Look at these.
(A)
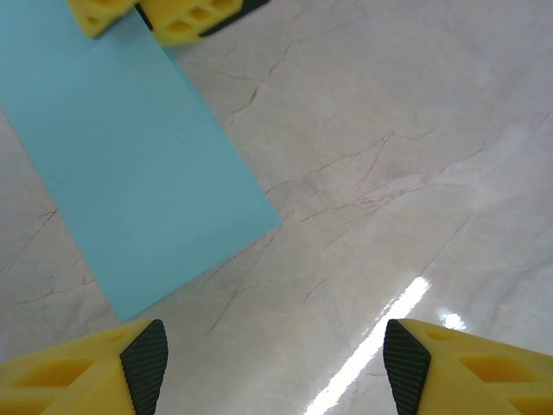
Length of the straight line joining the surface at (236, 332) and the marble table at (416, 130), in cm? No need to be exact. 16 cm
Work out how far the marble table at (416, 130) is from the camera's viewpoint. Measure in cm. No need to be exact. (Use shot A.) 22 cm
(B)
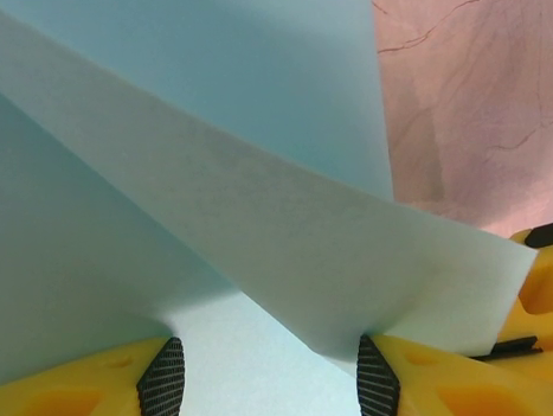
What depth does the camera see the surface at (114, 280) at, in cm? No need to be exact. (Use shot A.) 17 cm
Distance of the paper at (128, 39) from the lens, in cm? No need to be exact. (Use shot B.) 6 cm
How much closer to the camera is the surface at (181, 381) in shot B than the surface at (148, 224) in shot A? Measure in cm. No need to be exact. 8 cm
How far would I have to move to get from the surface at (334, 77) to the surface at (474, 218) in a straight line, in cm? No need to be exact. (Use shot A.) 12 cm
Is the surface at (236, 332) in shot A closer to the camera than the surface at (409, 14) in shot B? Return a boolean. false
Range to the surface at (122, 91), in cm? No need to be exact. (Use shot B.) 6 cm
